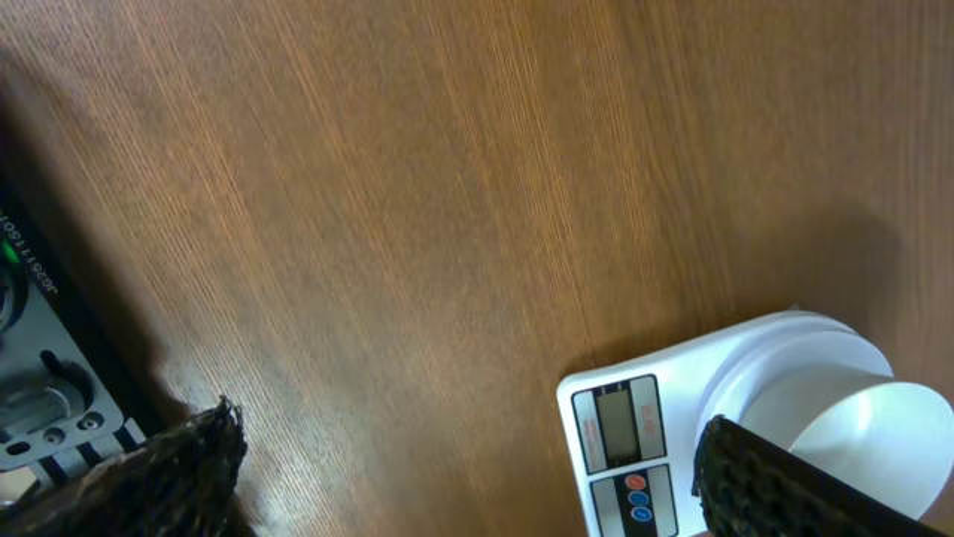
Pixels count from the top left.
The axial distance from the jaws to the scale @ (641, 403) is 17 cm.
Horizontally, the scale is offset from the gripper to the right.
